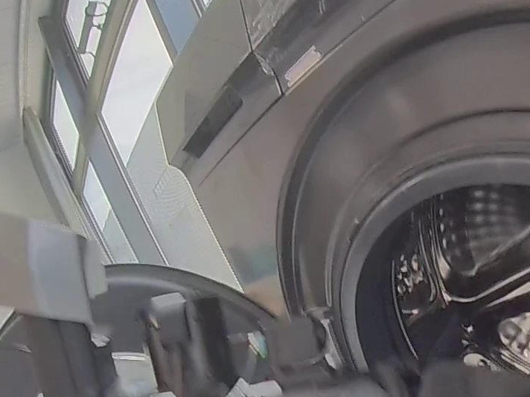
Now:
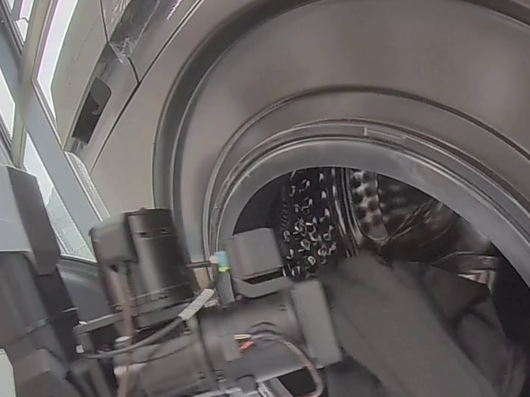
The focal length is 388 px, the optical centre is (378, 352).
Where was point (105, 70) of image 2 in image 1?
[240, 80]
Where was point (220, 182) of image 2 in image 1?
[364, 198]
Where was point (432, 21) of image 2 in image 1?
out of view
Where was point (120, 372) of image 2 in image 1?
moved
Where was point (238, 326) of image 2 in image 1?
moved
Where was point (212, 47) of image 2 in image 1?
[379, 62]
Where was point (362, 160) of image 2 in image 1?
out of view
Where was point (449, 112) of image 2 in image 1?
out of view
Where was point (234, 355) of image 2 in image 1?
moved
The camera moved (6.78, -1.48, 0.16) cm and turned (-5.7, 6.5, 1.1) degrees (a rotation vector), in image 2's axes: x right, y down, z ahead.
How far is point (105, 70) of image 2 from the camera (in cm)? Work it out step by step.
In image 1: (240, 80)
Lens distortion: too large to triangulate
Depth by eye ≈ 21.0 cm
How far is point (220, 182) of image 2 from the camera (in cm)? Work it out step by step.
In image 1: (364, 198)
Lens distortion: too large to triangulate
Depth by eye ≈ 24.7 cm
